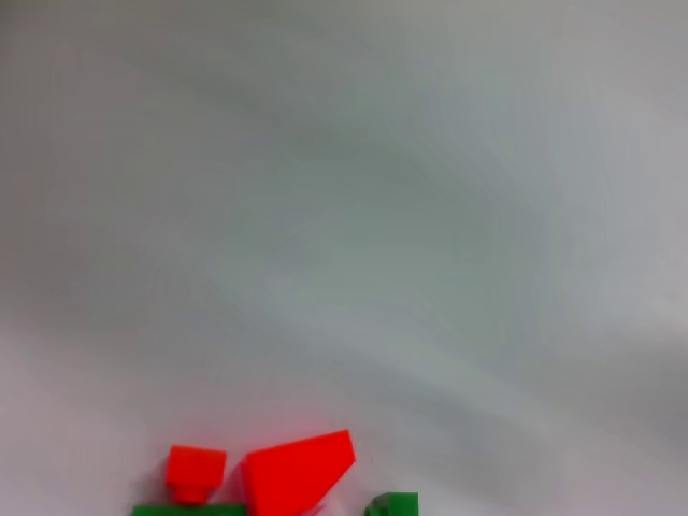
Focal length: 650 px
(1) depth from camera for the spot at pixel (x=102, y=409)
No need to be exact.
Solution: 8 in
(2) Give me the range from the camera to the spot at pixel (x=132, y=389). No need to be exact.
Solution: 8 in
(3) Could you figure out which of the spot at pixel (x=592, y=101) and the spot at pixel (x=170, y=80) is farther away?
Solution: the spot at pixel (x=592, y=101)
